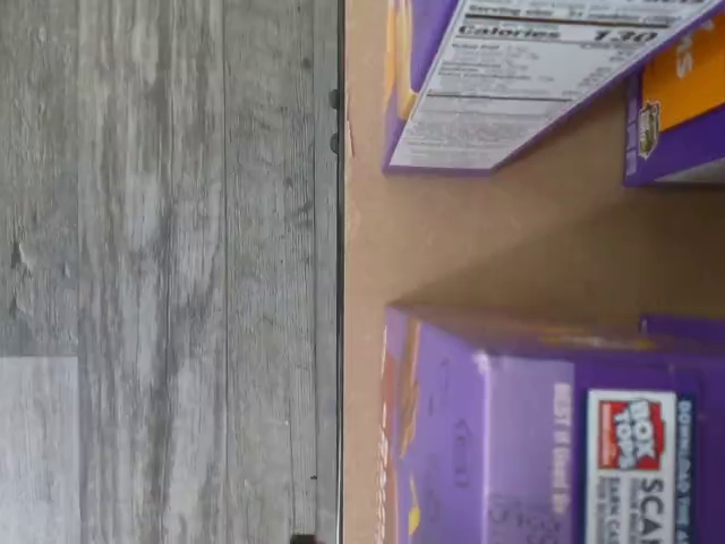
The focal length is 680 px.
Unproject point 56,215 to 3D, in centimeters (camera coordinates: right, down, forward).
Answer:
(-16.4, -3.6, 35.7)

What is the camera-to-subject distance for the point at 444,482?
4.92 inches

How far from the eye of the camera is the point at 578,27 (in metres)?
0.12

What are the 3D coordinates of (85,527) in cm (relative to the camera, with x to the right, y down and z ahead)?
(-15.0, 12.7, 35.9)

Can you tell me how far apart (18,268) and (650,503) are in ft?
1.13

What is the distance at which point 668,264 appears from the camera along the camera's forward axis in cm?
30.1

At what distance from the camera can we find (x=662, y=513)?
0.320ft

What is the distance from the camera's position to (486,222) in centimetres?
30.0

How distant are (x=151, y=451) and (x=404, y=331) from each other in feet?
0.70

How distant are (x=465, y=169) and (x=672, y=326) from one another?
0.335 feet

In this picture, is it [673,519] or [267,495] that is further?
[267,495]

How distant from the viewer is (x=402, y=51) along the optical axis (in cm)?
18.7

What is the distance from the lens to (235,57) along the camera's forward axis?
14.26 inches

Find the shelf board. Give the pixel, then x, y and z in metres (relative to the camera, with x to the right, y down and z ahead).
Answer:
[475, 248], at (0.045, -0.016, 0.300)

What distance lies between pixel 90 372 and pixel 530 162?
0.25m

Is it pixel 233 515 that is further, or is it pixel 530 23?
pixel 233 515

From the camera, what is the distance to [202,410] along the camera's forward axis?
36.3 centimetres

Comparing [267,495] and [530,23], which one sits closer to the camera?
[530,23]
